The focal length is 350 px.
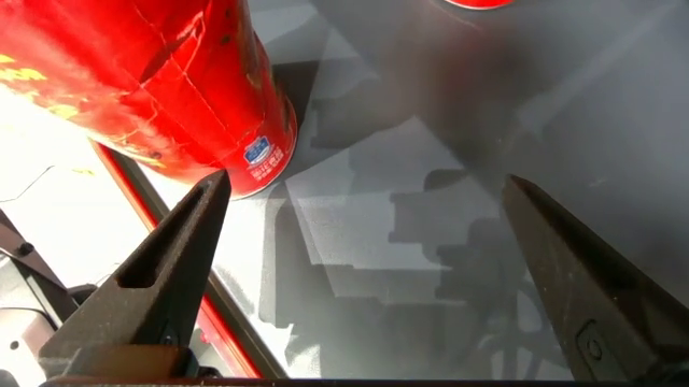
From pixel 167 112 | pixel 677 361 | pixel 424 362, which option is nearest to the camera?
pixel 677 361

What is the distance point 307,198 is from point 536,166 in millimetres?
123

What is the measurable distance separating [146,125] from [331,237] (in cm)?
10.2

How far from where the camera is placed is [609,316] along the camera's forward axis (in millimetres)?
72

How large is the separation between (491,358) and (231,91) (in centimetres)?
15.9

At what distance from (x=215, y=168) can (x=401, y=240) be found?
0.094 m

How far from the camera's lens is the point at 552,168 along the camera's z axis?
0.614 feet

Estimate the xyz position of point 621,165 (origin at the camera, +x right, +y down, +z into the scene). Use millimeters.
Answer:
(152, -15, 189)

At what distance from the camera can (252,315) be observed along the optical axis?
0.161m

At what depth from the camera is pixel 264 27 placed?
0.663 feet

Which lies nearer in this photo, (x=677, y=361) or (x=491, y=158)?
(x=677, y=361)

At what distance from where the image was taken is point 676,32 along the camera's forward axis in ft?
0.687

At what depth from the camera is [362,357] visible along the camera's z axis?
159 mm

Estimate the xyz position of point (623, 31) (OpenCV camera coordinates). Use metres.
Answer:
(0.171, -0.097, 0.210)

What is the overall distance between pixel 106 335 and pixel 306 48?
0.571 feet

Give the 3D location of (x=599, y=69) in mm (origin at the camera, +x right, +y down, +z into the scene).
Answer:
(151, -72, 204)

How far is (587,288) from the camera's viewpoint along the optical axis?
7.9cm

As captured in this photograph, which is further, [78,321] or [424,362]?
[424,362]

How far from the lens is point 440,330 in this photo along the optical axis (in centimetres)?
16.4

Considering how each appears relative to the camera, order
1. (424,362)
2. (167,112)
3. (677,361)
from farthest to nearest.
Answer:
(424,362), (167,112), (677,361)

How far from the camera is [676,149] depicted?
0.192m

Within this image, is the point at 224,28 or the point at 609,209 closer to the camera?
the point at 224,28

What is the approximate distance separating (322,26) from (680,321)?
0.198 metres
